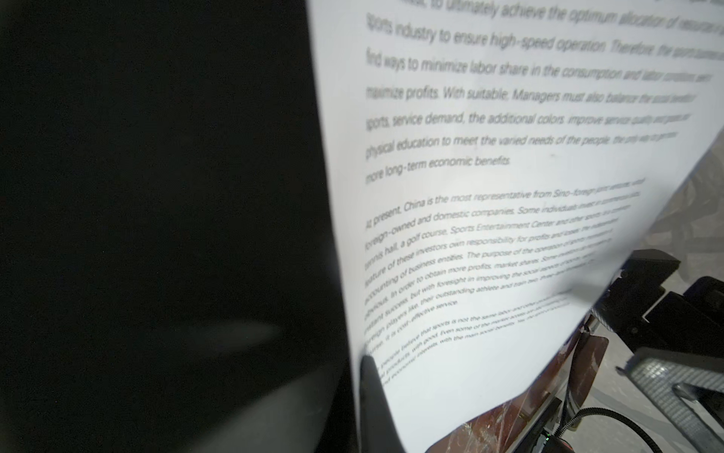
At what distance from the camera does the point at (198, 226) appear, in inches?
2.6in
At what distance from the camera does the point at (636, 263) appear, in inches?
7.1in
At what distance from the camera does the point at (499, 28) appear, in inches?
2.8in
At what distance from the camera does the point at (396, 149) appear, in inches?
3.0in
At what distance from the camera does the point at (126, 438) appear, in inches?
2.6in
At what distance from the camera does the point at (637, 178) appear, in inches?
4.9in
